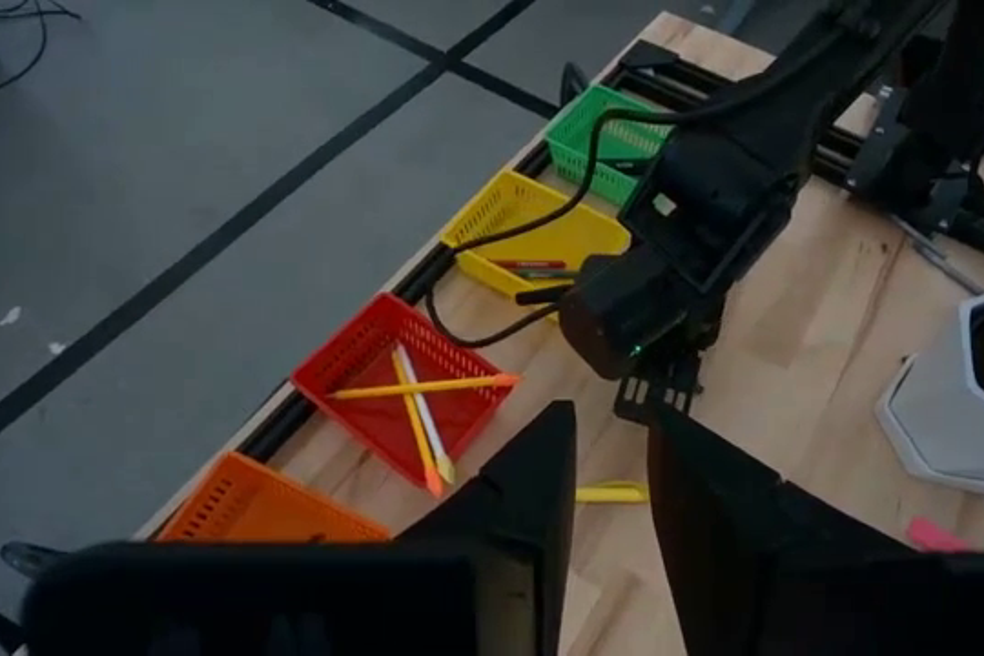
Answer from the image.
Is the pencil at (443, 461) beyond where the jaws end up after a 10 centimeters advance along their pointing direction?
yes
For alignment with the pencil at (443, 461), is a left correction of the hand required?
yes
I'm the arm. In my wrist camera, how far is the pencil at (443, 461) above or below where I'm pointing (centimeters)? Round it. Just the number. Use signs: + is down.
18
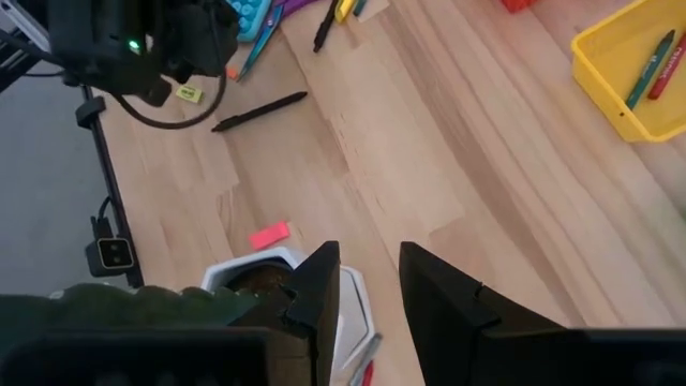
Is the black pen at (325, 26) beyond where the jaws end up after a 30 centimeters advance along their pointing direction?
yes
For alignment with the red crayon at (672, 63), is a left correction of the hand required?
no
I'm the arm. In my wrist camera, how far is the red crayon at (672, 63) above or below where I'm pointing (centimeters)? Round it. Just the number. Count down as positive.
-6
